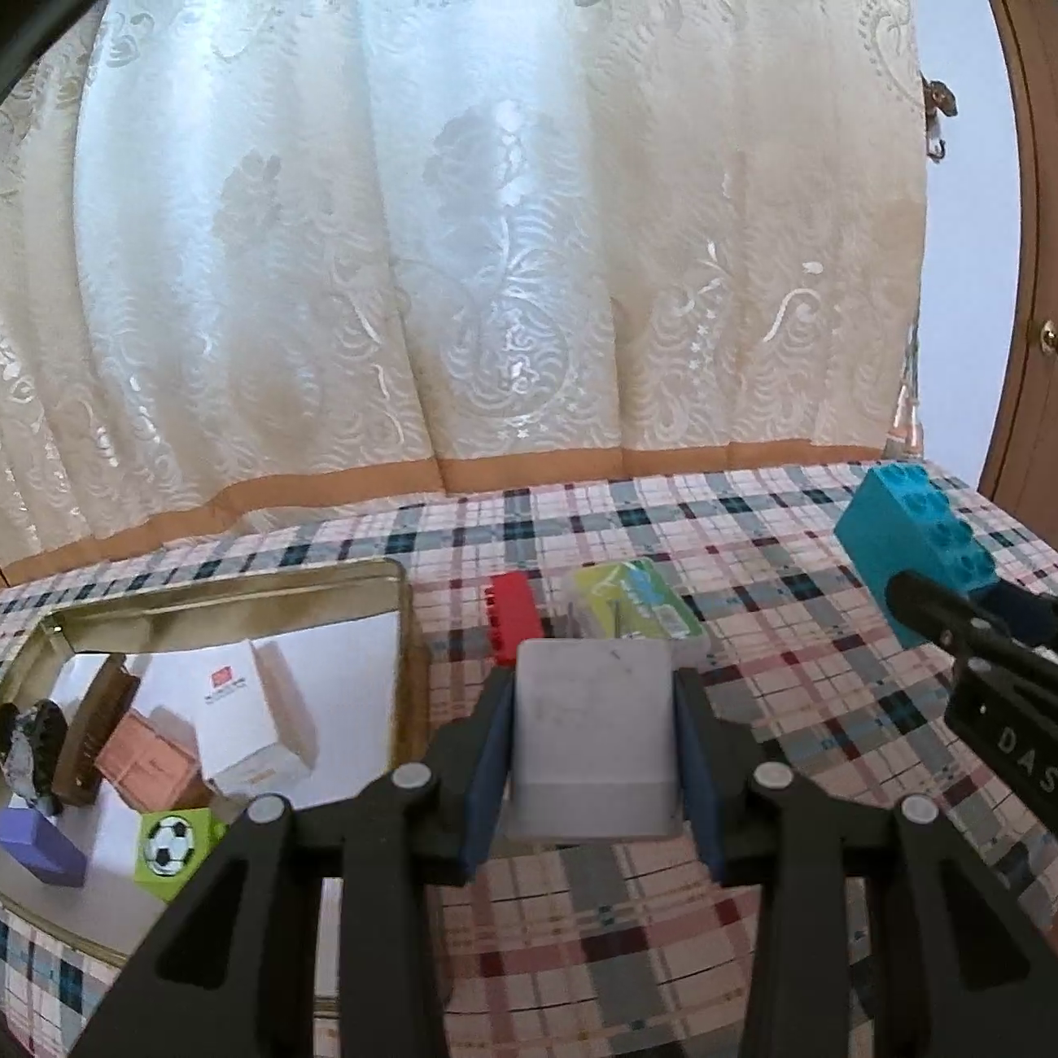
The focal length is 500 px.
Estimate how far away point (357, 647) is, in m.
0.234
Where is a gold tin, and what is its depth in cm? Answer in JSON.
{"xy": [407, 649], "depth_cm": 18.6}
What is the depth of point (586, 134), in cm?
24.3
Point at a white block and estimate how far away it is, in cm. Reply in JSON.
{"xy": [590, 733], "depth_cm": 10.3}
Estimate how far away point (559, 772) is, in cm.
9.8
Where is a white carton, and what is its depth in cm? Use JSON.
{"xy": [250, 717], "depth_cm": 16.6}
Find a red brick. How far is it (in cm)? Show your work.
Location: (513, 613)
Edge pixels: (489, 624), (539, 611)
Size in pixels = sqrt((539 - 489)**2 + (624 - 611)**2) = 52 px
Actual size ~ 2.5 cm
Distance from the camera = focal length * actual size / size in pixels = 500 * 2.5 / 52 = 24.0 cm
